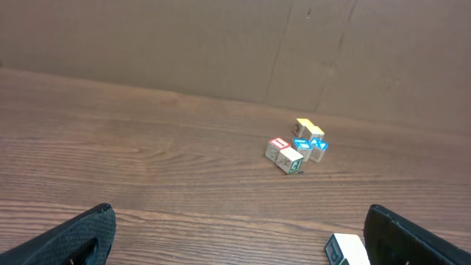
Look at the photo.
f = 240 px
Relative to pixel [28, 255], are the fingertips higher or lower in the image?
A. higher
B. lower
A. higher
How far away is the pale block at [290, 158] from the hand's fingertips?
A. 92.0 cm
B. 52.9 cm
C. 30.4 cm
C. 30.4 cm
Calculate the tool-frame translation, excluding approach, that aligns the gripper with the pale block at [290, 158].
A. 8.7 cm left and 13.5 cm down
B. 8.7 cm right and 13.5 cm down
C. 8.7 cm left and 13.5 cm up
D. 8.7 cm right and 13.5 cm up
B. 8.7 cm right and 13.5 cm down
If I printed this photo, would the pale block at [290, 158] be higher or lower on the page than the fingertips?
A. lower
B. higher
B. higher
